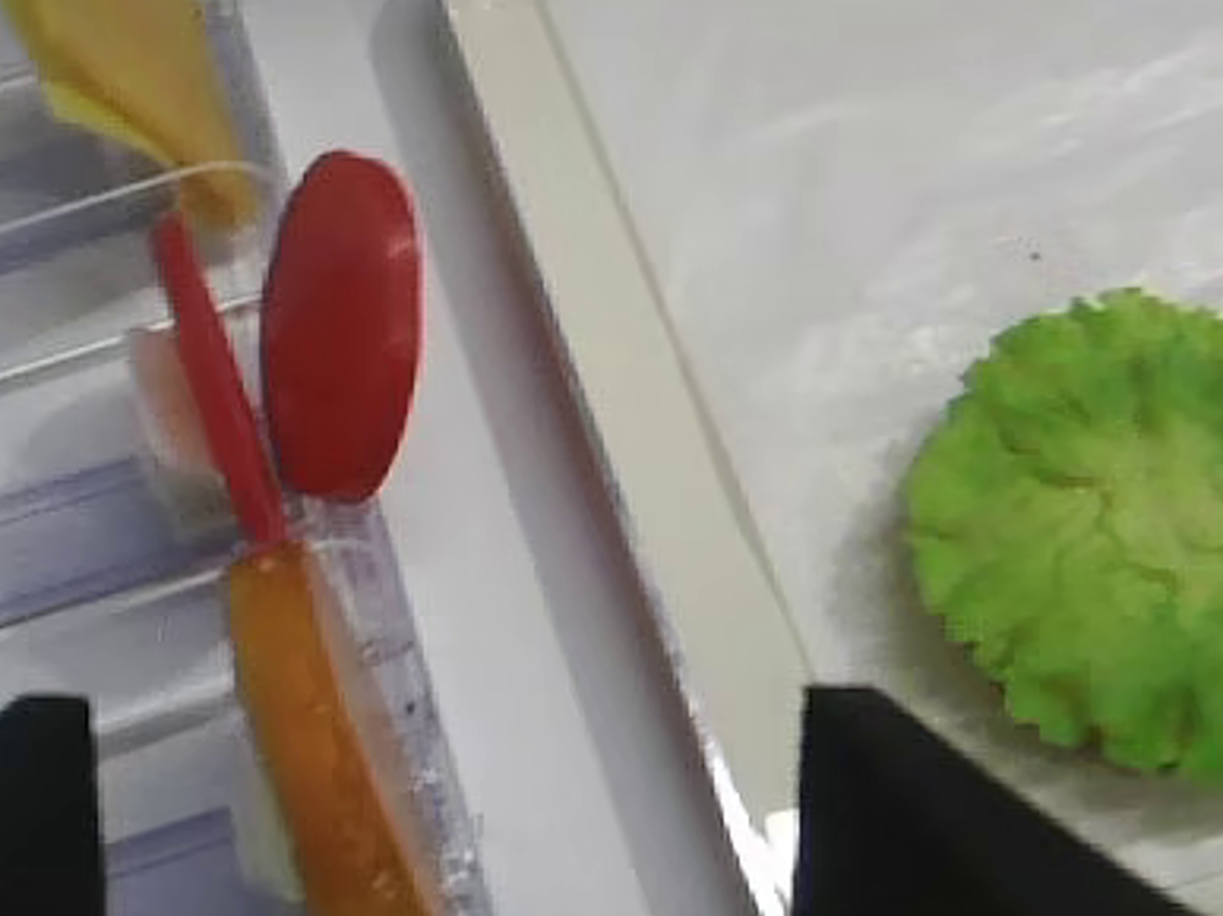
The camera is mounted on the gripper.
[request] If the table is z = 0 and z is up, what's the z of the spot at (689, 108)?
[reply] 0.0 cm
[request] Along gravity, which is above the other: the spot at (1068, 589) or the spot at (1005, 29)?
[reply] the spot at (1068, 589)
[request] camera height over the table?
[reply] 35.8 cm
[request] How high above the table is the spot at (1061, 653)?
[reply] 2.5 cm
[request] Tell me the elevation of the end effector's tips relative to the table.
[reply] 23.8 cm
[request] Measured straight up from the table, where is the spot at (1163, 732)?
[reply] 2.5 cm
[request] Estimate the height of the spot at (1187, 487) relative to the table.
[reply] 2.2 cm
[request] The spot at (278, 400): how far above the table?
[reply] 3.2 cm
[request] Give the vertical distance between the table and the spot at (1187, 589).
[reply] 2.3 cm
